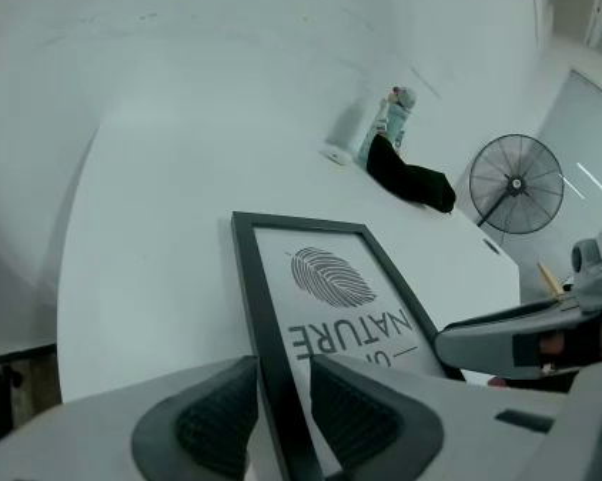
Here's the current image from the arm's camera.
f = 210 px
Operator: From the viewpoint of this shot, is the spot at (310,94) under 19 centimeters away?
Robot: No
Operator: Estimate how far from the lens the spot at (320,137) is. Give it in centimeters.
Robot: The spot at (320,137) appears at a camera distance of 55.9 centimeters.
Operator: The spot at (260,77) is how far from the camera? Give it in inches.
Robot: The spot at (260,77) is at a depth of 14.3 inches.
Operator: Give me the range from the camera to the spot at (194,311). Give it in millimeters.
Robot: The spot at (194,311) appears at a camera distance of 122 millimeters.
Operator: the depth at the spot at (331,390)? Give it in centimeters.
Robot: The distance between the lens and the spot at (331,390) is 8.4 centimeters.
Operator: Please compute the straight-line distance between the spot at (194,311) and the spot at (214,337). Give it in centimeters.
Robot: The direct distance between the spot at (194,311) and the spot at (214,337) works out to 2.1 centimeters.
